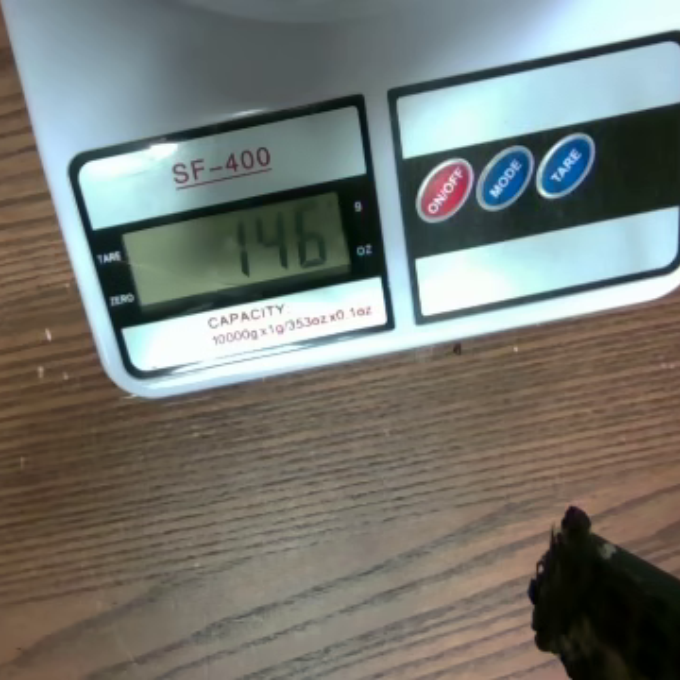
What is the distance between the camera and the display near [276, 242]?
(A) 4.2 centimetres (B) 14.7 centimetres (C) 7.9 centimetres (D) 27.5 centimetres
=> (B) 14.7 centimetres
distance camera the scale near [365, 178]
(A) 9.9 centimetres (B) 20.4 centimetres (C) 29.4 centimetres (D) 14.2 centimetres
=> (D) 14.2 centimetres
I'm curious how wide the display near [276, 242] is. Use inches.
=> 0.7 inches
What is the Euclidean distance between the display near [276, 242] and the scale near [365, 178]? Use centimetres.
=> 2.5 centimetres
